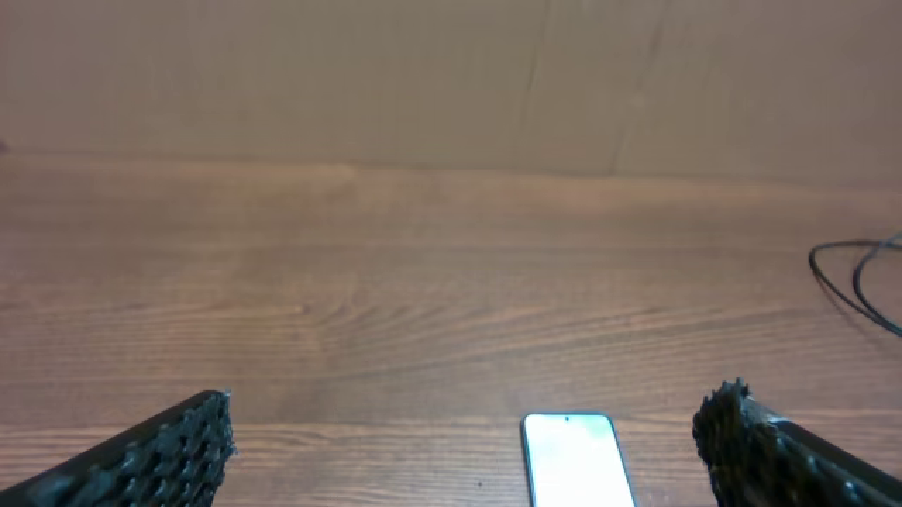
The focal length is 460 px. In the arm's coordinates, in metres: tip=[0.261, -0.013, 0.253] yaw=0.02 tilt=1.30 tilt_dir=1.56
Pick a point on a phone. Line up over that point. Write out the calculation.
Phone: pixel (571, 449)
Spot straight below the gripper: below the image
Gap right in the image ≈ 0.120 m
Gap up in the image ≈ 0.115 m
Image right, in the arm's axes = (cos(yaw), sin(yaw)) = (cos(0.02), sin(0.02)) = (1.000, 0.020)
Image up, in the arm's axes = (-sin(yaw), cos(yaw)) = (-0.020, 1.000)
Move = gap right * image right + gap up * image up = 0.120 * (1.000, 0.020) + 0.115 * (-0.020, 1.000) = (0.118, 0.117) m
Goal = tip + move = (0.261, -0.013) + (0.118, 0.117) = (0.379, 0.104) m
Distance to move = sqrt(0.118^2 + 0.117^2) = 0.166 m
Lined up before the move (within 0.02 m)? 0.166 >= 0.02, so no
